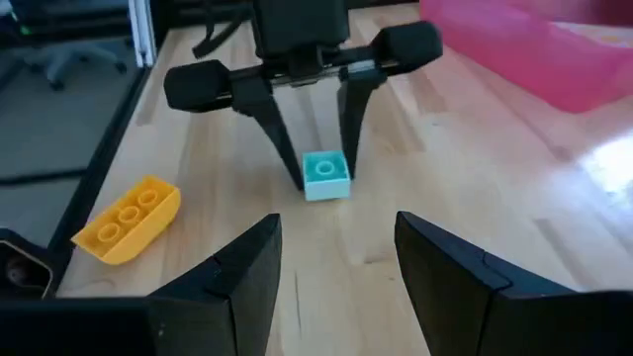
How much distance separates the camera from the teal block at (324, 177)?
It's about 0.228 m away.

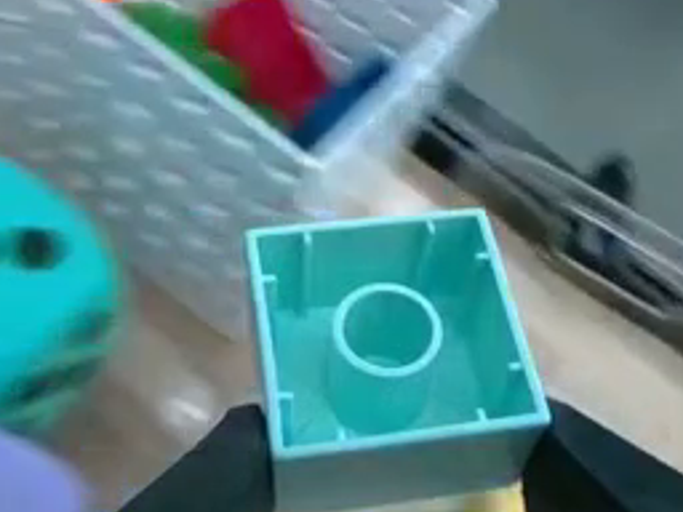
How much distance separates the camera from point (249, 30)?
It's about 0.436 m away.

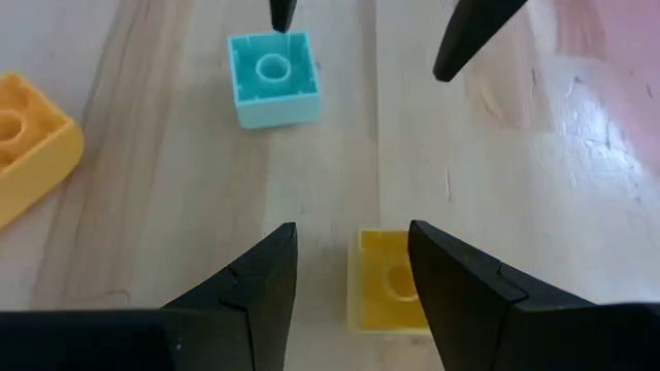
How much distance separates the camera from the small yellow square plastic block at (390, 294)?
It's about 0.108 m away.

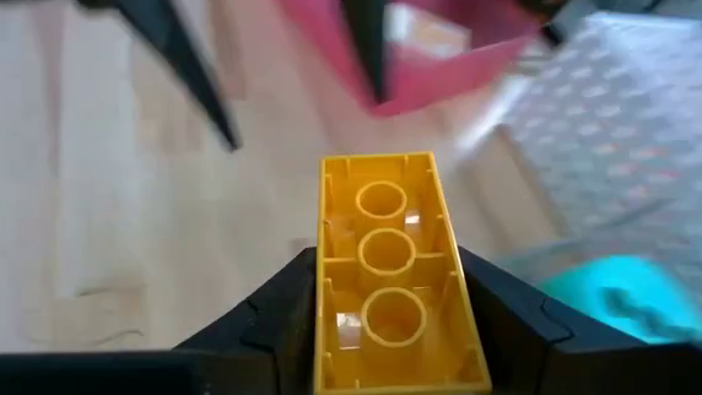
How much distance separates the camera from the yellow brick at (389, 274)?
It's about 0.089 m away.

